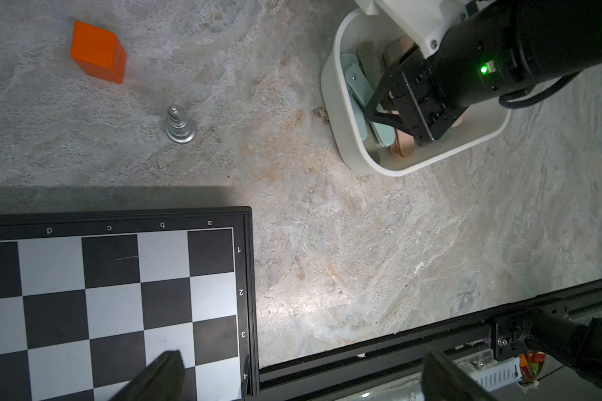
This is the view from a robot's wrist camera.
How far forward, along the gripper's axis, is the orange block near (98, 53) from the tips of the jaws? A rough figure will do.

Looks like 18 centimeters.

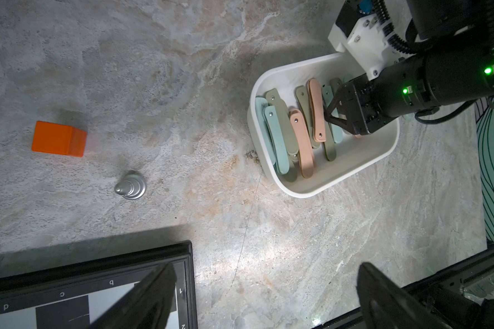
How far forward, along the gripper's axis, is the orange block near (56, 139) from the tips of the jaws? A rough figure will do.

Looks like 12 centimeters.

